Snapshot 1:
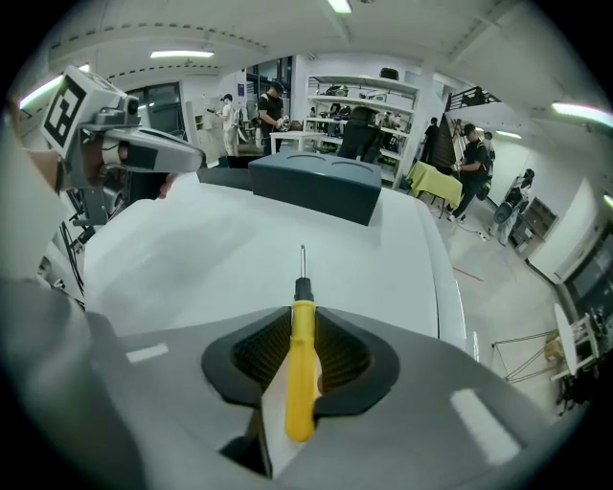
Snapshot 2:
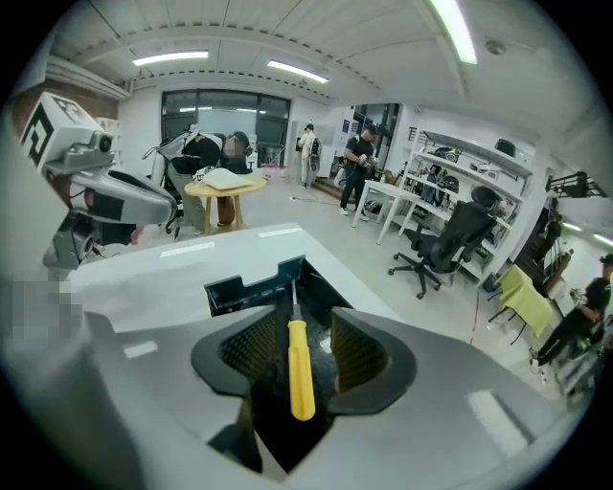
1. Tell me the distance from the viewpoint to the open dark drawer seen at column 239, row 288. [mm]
164 mm, roughly.
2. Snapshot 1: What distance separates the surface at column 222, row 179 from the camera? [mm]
I'd say 317 mm.
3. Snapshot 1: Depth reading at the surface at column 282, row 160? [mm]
It's 262 mm away.
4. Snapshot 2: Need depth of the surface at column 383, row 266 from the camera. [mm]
About 1535 mm.
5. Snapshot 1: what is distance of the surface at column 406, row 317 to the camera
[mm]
126 mm or so.
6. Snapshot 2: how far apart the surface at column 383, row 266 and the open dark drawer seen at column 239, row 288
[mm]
1706 mm or so.
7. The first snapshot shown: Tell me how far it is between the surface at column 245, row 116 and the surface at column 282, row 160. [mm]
5856 mm
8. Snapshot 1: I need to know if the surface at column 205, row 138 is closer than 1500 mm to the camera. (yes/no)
no
